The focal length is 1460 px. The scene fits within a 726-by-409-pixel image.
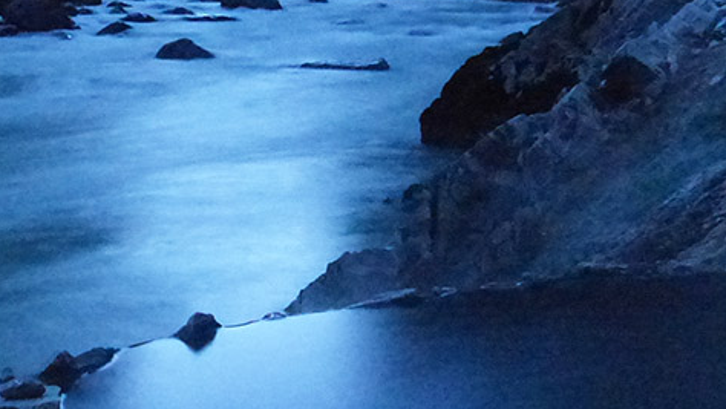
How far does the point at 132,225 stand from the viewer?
1047cm

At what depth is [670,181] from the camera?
559 centimetres

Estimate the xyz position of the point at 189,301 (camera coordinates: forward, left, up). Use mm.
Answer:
(8365, 1006, -558)

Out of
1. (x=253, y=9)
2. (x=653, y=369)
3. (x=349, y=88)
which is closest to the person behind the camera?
(x=653, y=369)

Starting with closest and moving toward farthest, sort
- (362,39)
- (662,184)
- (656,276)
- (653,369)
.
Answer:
1. (653,369)
2. (656,276)
3. (662,184)
4. (362,39)

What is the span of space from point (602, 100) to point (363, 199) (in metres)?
4.60

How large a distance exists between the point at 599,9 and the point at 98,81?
8.25m

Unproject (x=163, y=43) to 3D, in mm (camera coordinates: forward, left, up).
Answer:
(21102, 2899, 2326)

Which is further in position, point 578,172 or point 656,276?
point 578,172

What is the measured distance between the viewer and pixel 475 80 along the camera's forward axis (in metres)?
12.2

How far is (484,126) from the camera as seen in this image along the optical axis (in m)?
11.9

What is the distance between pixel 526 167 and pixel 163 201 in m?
5.49

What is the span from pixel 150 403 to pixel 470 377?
908mm

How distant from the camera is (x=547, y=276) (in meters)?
4.97

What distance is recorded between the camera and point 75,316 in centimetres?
806

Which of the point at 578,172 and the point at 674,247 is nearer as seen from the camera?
the point at 674,247

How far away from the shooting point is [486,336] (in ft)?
13.8

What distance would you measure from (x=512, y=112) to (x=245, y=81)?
674 cm

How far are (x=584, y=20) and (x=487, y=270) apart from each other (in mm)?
5751

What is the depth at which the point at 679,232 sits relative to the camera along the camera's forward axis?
204 inches

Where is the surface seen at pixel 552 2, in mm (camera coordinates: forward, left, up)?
(25336, -3227, 3451)

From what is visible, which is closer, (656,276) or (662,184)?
(656,276)

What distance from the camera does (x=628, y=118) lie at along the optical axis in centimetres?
615
